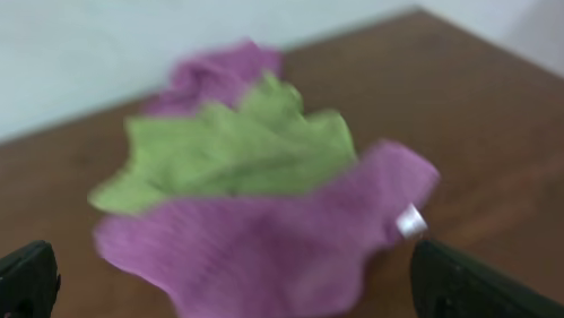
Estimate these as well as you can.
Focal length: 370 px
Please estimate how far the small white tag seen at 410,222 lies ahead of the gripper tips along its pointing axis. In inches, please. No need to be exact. Roughly 7 in.
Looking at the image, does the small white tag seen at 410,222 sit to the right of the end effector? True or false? true
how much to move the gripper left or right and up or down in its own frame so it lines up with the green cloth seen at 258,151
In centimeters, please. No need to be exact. Move the gripper 3 cm right and 9 cm down.
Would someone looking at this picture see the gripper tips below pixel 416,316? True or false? False.
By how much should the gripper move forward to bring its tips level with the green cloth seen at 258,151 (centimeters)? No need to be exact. It's 23 cm.
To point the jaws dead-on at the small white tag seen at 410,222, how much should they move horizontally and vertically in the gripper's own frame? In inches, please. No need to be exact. It's 6 in right and 5 in down.
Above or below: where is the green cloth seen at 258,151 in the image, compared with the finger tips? In the image, the green cloth seen at 258,151 is above the finger tips.
